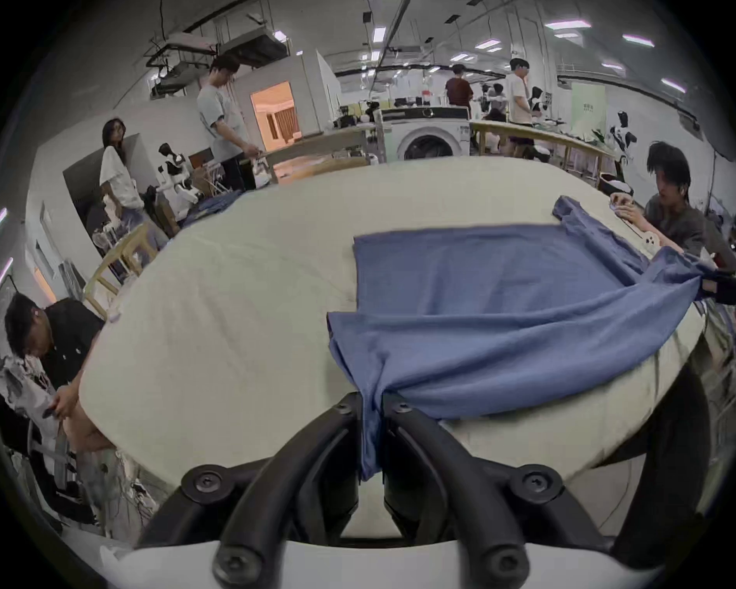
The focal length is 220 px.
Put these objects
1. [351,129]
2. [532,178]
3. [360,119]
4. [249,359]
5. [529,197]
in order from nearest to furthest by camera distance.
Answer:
1. [249,359]
2. [529,197]
3. [532,178]
4. [351,129]
5. [360,119]

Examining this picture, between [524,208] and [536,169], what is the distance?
62.7cm

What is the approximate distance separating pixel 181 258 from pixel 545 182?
132.5 centimetres

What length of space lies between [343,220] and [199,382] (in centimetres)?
42.2

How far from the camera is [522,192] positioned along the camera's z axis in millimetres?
523

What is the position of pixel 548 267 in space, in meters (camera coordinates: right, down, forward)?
(0.252, -0.038, 0.241)

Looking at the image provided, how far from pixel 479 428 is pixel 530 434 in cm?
5.8

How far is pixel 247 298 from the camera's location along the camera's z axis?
1.089ft

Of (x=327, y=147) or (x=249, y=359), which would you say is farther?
(x=327, y=147)

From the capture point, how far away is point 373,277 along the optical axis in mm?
315

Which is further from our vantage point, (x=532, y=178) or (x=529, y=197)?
(x=532, y=178)

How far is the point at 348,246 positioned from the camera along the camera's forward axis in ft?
1.299

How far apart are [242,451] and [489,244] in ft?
1.475

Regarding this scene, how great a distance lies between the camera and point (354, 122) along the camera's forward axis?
2.115 meters

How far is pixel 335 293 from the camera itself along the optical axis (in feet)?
1.013

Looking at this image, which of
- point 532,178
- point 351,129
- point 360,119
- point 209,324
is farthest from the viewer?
point 360,119

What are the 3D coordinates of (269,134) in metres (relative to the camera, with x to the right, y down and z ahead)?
(-2.777, -4.541, 4.807)

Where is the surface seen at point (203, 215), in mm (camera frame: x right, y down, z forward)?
(-739, -358, 778)

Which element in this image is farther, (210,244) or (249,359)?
(210,244)

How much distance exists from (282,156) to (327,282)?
1.458 metres

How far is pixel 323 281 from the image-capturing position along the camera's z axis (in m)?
0.333

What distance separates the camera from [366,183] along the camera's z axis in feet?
2.283

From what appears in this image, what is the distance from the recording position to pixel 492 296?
8.66 inches
